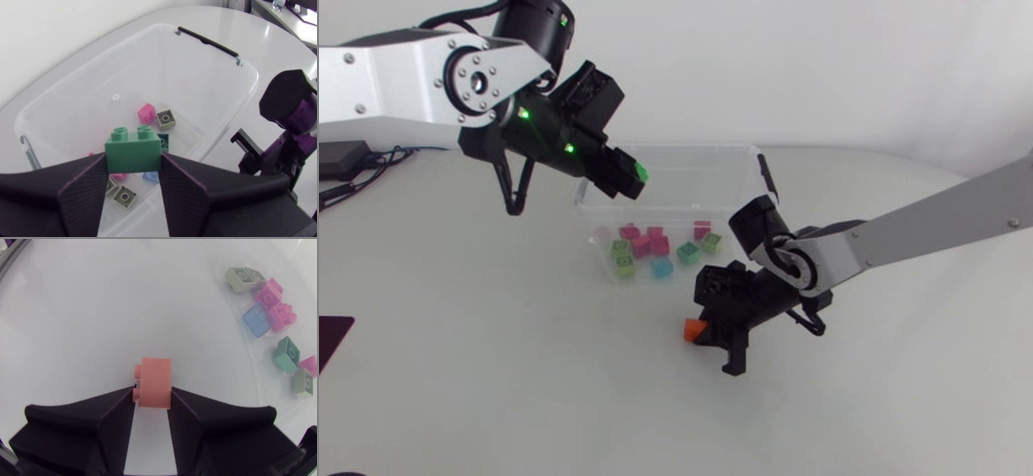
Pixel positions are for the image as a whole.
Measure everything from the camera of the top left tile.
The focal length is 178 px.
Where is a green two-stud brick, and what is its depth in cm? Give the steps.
Position in the image: (134, 147)
Edges: (106, 151), (162, 147)
Size in pixels = √((162 - 106)² + (151 - 147)²) = 56 px
Real size ≈ 3.1 cm
Depth = focal length · real size / size in pixels = 178 · 3.1 / 56 = 9.9 cm
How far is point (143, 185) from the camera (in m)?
0.294
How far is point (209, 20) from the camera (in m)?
0.616
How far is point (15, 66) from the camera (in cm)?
44.0
